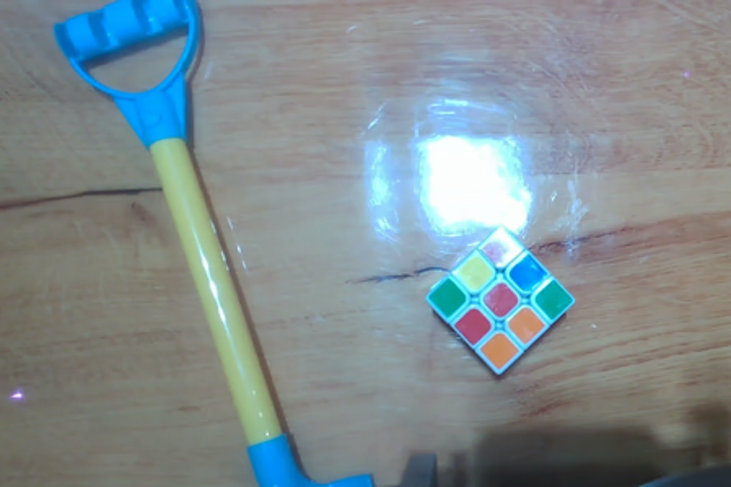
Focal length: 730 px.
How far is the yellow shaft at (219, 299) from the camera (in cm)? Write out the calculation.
True size ≈ 17.2 cm
Edge pixels: (166, 139), (265, 438)
Size in pixels = √((265 - 166)² + (438 - 139)²) = 315 px
Depth = focal length × true size / size in pixels = 730 × 17.2 / 315 = 39.9 cm
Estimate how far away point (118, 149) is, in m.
0.428
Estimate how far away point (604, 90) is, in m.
0.426
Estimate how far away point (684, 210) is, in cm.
42.6
